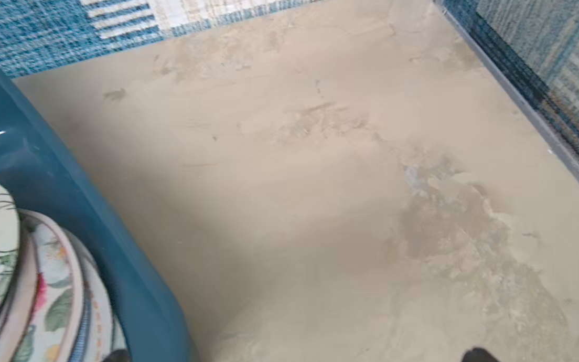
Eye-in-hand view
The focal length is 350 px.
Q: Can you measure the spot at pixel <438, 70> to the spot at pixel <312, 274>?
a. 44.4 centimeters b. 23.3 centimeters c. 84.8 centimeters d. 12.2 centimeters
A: b. 23.3 centimeters
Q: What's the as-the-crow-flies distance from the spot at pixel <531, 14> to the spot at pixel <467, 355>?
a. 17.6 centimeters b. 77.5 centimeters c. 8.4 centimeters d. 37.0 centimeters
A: d. 37.0 centimeters
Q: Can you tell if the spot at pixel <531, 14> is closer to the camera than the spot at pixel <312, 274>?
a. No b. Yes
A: a. No
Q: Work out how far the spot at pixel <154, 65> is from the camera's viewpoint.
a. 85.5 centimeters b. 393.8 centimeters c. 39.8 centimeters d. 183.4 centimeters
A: c. 39.8 centimeters
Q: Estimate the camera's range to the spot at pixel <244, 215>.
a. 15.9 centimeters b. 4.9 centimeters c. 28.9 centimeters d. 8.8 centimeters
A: c. 28.9 centimeters
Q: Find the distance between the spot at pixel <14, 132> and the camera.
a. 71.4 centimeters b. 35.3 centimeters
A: b. 35.3 centimeters
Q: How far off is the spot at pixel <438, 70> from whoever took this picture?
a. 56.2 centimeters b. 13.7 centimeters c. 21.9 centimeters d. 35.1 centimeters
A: d. 35.1 centimeters
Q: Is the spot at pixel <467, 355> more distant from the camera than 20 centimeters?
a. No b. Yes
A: a. No
